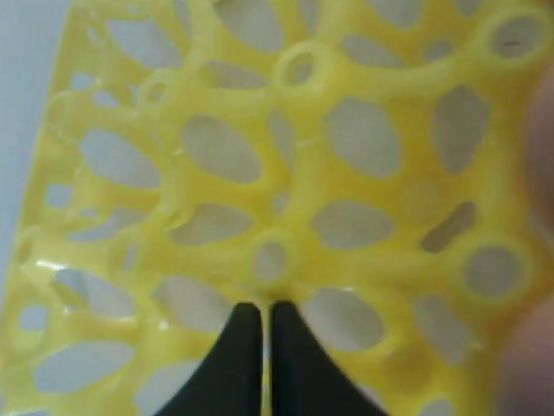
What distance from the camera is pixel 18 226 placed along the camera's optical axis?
0.254 metres

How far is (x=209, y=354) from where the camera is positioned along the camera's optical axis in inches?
3.68

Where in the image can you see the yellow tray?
[412, 75]

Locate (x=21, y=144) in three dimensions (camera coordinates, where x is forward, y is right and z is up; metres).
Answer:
(0.279, -0.138, 0.035)

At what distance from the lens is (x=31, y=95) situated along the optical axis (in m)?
0.286

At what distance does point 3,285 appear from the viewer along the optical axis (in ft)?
0.827

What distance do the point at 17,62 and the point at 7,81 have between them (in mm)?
12

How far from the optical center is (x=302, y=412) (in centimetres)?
7.6

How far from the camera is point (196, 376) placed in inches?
3.38

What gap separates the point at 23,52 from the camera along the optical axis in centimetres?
30.2

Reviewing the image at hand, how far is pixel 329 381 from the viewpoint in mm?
85

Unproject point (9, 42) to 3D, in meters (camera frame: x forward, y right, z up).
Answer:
(0.313, -0.163, 0.101)
